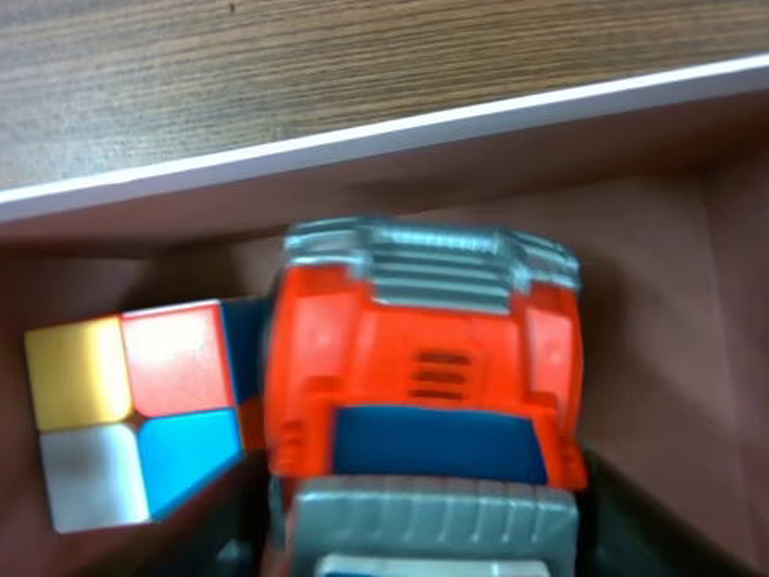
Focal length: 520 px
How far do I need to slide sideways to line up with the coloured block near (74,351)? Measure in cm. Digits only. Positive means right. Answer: -8.1
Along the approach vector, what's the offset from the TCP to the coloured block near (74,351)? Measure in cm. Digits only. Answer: 3.1
